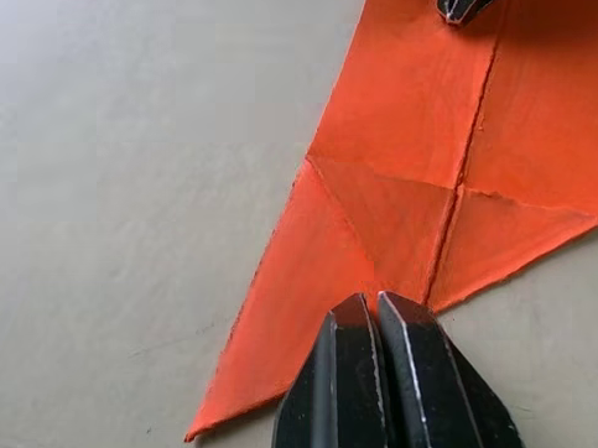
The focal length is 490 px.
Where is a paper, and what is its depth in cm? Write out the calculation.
Position in the image: (464, 151)
Edge pixels: (303, 165), (533, 260)
Size in pixels = sqrt((533 - 303)^2 + (260 - 165)^2) = 249 px
Real size: about 6.1 cm
Distance = focal length * real size / size in pixels = 490 * 6.1 / 249 = 12.0 cm
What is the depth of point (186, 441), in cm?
9.9
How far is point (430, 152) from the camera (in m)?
0.126
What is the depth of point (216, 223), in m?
0.120
